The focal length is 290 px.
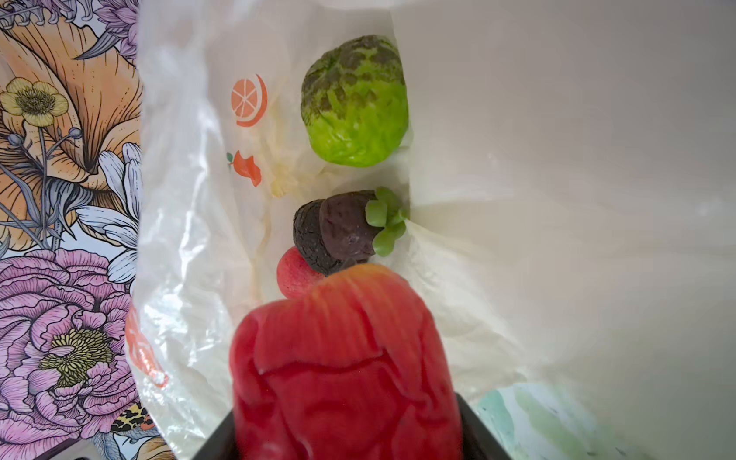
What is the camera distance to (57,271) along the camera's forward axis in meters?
0.432

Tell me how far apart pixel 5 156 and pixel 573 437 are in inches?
26.98

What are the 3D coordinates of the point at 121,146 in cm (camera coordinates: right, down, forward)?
(-40.4, -12.8, 46.2)

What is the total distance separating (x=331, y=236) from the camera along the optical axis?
0.223m

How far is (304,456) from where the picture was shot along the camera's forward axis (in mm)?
58

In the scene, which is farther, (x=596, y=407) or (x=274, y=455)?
(x=596, y=407)

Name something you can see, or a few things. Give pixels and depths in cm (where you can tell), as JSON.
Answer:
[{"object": "plastic bag", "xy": [530, 146]}, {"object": "pink-red round fruit", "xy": [296, 272]}, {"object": "bumpy green fruit", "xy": [355, 100], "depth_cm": 16.7}, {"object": "dark purple fruit", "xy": [339, 232], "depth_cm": 21.8}]

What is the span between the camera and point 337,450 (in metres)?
0.058

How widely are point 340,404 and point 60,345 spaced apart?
2.132 feet

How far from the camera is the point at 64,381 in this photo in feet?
1.500

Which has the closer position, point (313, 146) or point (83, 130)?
point (313, 146)

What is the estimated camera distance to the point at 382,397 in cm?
6.3

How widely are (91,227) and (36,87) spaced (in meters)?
0.193

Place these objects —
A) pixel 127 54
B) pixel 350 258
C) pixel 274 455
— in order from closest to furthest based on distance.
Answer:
pixel 274 455 → pixel 350 258 → pixel 127 54

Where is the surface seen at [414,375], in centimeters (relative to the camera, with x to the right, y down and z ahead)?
(1.0, 3.1, 6.5)

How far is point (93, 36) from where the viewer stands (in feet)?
1.387

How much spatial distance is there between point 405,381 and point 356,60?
159 millimetres

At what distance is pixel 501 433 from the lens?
20.4 centimetres
